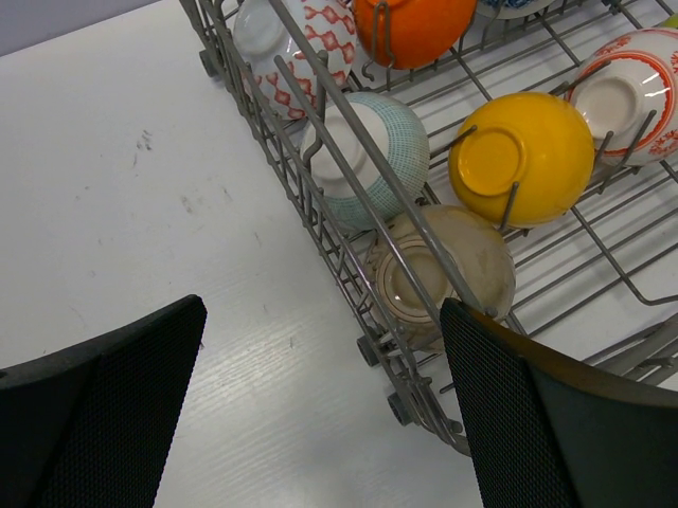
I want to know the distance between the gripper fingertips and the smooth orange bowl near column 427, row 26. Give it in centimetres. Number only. 30.1
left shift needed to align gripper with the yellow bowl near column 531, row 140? No.
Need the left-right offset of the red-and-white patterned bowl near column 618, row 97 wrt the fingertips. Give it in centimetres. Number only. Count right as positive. 22.5
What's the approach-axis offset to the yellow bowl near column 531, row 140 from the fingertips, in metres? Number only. 0.170
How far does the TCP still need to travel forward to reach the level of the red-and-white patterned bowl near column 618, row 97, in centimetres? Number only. 22.5
